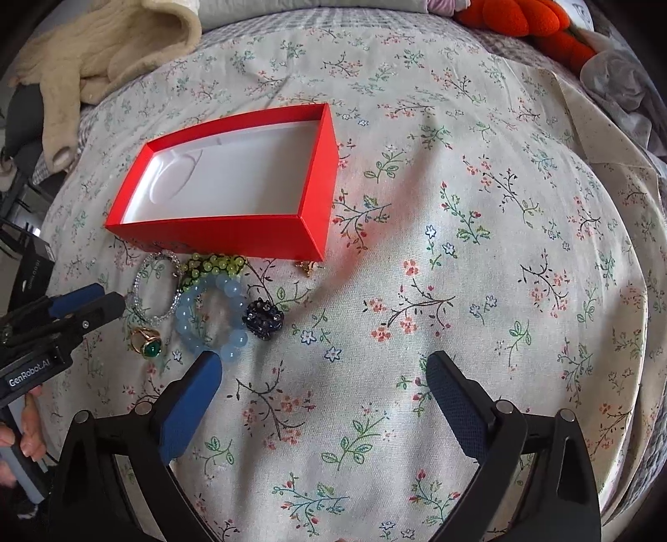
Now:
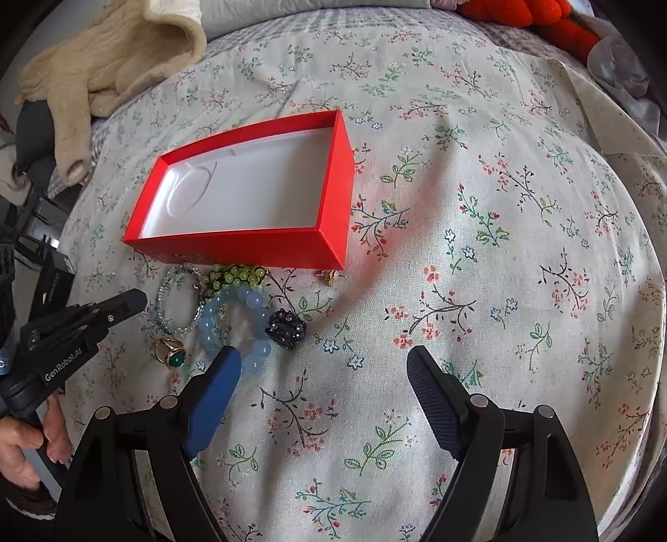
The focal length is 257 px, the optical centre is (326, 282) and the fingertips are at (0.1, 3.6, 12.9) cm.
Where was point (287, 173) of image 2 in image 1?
[271, 163]
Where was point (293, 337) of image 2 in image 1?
[270, 327]
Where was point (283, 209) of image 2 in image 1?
[265, 199]
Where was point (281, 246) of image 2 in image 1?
[262, 234]
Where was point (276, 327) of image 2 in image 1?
[253, 316]
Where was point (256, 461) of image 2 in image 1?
[231, 454]
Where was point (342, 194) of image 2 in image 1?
[325, 186]
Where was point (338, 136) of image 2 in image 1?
[324, 129]
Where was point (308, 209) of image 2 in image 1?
[291, 197]
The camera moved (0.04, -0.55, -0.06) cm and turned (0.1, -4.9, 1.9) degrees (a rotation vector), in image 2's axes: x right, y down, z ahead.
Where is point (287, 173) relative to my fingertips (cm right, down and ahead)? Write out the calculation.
Match in image 1: (271, 163)
Lens distortion: small
Corrected for the turn = (271, 163) rotated by (-0.1, 4.9, -1.9) degrees = (290, 167)
Disparity in y = 167 - 173 = -6 px, too small to triangulate
Estimated depth ≈ 15.7 cm
Right of the camera ≈ -2.6 cm
Down from the camera ≈ -7.1 cm
Offset = (right, down, depth) - fingertips = (-2.6, -7.1, 15.7) - (0.1, 3.6, 12.9) = (-2.7, -10.7, 2.8) cm
Would the fingertips close on that exact spot? no
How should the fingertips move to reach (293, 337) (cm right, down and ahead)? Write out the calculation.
Match in image 1: (270, 327)
Lens distortion: too large to triangulate
Estimated depth ≈ 15.4 cm
Right of the camera = (x - centre x) · depth / focal length = (293 - 326) · 15.4 / 257 = -2.0 cm
Down from the camera = (y - centre y) · depth / focal length = (337 - 282) · 15.4 / 257 = 3.3 cm
Offset = (right, down, depth) - fingertips = (-2.0, 3.3, 15.4) - (0.1, 3.6, 12.9) = (-2.1, -0.3, 2.5) cm
Would the fingertips close on that exact spot? no
